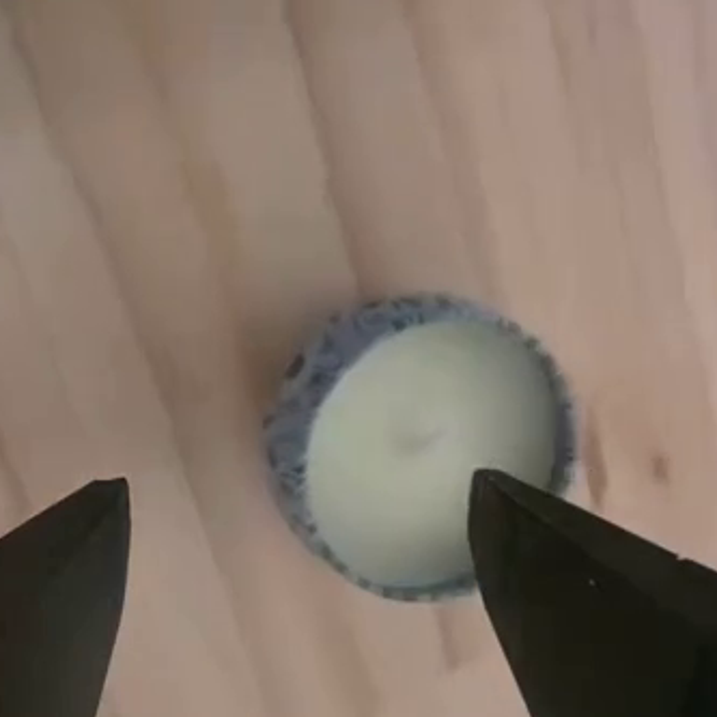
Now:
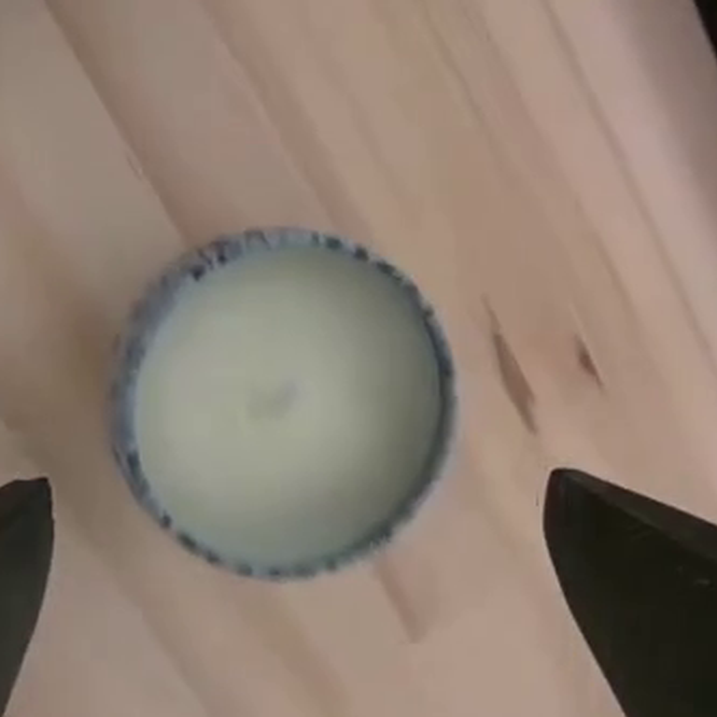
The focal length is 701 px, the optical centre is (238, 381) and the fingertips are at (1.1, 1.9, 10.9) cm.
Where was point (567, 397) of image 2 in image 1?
[634, 488]
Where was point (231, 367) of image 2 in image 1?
[396, 409]
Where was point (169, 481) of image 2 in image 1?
[321, 494]
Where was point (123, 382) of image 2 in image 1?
[309, 401]
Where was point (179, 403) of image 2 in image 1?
[347, 430]
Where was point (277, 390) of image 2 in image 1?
[426, 437]
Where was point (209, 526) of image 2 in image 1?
[343, 540]
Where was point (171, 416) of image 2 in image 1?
[339, 439]
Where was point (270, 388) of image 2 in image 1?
[420, 434]
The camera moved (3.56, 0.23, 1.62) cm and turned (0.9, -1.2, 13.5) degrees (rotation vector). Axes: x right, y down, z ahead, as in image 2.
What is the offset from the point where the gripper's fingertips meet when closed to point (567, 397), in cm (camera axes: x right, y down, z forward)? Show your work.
Same point in image 1: (634, 488)
Lens distortion: small
Without the rotation = (634, 488) rotated by (-0.9, 1.2, -13.5) degrees = (670, 402)
Shift in x = 670 - 567 = 103 px
Pixels from centre = 670 - 238 = 432 px
Depth = (focal length × move right - pixels from centre × move ahead) / shift = (701 × 3.56 - 432 × 1.62) / 103 = (2495.56 - 699.84) / 103 = 1795.72 / 103 = 17.4 cm
Right of the camera = (x - centre x) × depth / focal length = (567 - 238) × 17.4 / 701 = 8.2 cm
Down from the camera = (y - centre y) × depth / focal length = (397 - 381) × 17.4 / 701 = 0.4 cm
Offset = (right, down, depth) - fingertips = (8.2, 0.4, 17.4) - (1.1, 1.9, 10.9) = (7.1, -1.5, 6.5) cm
Between the fingers? no
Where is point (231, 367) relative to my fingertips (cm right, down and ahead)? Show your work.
Same point in image 1: (396, 409)
Lens distortion: small
Without the rotation = (396, 409) rotated by (-0.9, 1.2, -13.5) degrees = (415, 381)
Shift in x = 415 - 231 = 184 px
Pixels from centre = 415 - 238 = 177 px
Depth = (focal length × move right - pixels from centre × move ahead) / shift = (701 × 3.56 - 177 × 1.62) / 184 = (2495.56 - 286.74) / 184 = 2208.82 / 184 = 12.0 cm
Right of the camera = (x - centre x) × depth / focal length = (231 - 238) × 12.0 / 701 = -0.1 cm
Down from the camera = (y - centre y) × depth / focal length = (367 - 381) × 12.0 / 701 = -0.2 cm
Offset = (right, down, depth) - fingertips = (-0.1, -0.2, 12.0) - (1.1, 1.9, 10.9) = (-1.2, -2.1, 1.1) cm
Between the fingers? no
